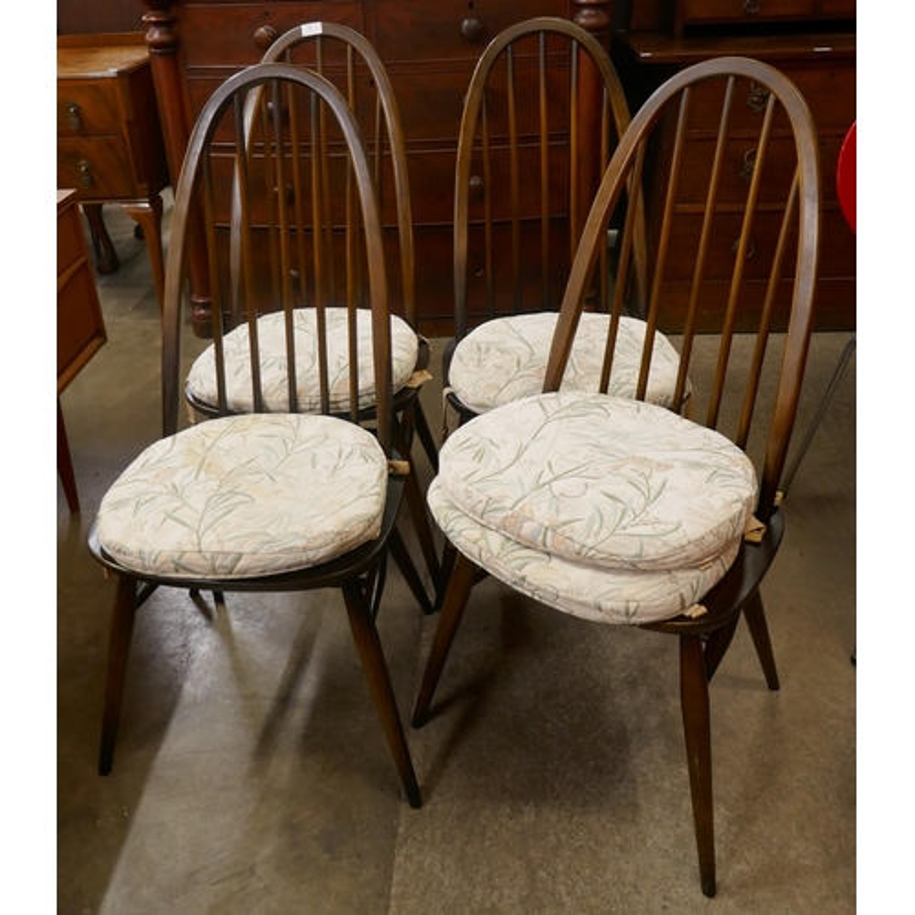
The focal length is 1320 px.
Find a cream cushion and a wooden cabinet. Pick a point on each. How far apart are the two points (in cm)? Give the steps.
Cream cushion: at (599, 480), depth ~ 153.4 cm
Wooden cabinet: at (72, 322), depth ~ 222.0 cm
Gap across the image ~ 85.2 cm
Depth gap = 222.0 - 153.4 = 68.6 cm
Distance = sqrt(gap across the image**2 + depth gap**2) = sqrt(85.2**2 + 68.6**2) = 109.4 cm
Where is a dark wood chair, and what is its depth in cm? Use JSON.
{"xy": [646, 460], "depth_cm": 156.8}
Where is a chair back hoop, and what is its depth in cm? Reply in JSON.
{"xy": [665, 229], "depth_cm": 165.9}
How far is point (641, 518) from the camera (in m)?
1.477
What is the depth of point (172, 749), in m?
1.825
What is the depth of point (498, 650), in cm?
198.1
